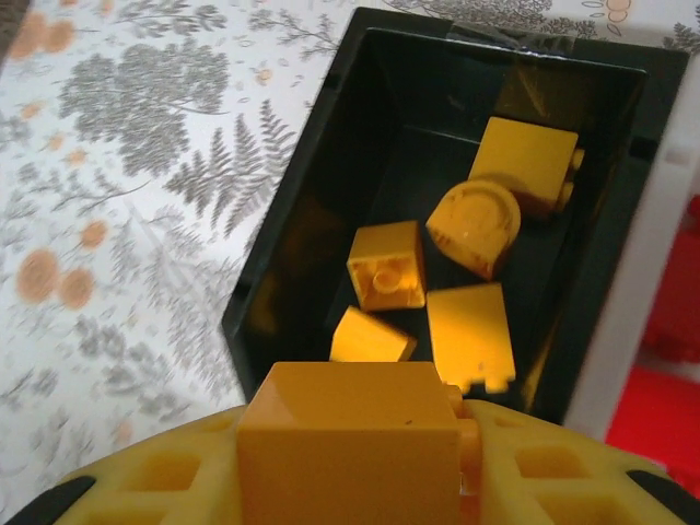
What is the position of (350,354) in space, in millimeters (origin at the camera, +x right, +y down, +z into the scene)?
(-1, 42, 193)

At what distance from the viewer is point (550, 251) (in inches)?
7.99

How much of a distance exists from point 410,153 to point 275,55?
0.401ft

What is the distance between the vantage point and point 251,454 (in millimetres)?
71

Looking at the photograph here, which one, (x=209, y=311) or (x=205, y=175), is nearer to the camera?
(x=209, y=311)

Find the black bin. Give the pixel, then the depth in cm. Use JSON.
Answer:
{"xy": [295, 272], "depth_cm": 18.3}

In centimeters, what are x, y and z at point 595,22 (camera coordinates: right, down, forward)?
(12.7, -12.6, 22.1)

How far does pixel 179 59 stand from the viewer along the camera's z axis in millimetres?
305

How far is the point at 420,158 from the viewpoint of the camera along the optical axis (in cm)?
23.2

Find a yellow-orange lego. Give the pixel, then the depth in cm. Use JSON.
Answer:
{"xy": [350, 410], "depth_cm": 7.5}

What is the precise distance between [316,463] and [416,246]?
0.463 ft

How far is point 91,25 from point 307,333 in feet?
1.060

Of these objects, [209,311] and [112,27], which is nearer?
[209,311]

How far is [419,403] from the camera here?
0.254 ft

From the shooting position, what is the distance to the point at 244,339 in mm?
164

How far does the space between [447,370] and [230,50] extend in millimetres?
255

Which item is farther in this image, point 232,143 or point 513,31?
point 232,143

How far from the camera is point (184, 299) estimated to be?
264 mm

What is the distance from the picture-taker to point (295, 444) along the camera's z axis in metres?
0.070
